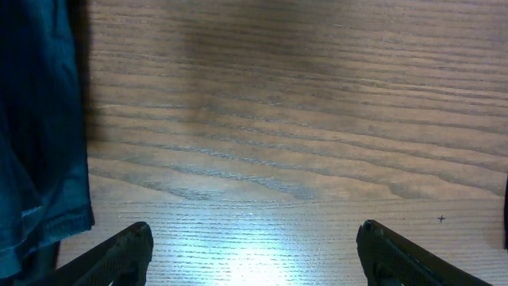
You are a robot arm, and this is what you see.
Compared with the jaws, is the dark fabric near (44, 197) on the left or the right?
Left.
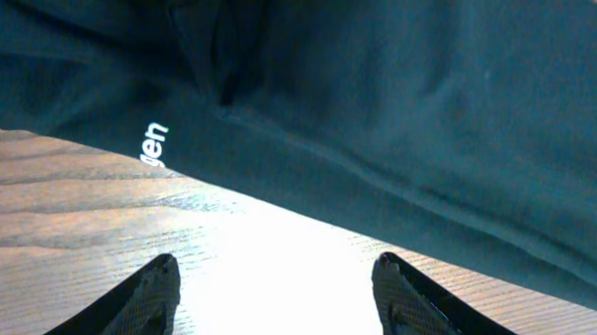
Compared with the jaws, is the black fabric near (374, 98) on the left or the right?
Right.
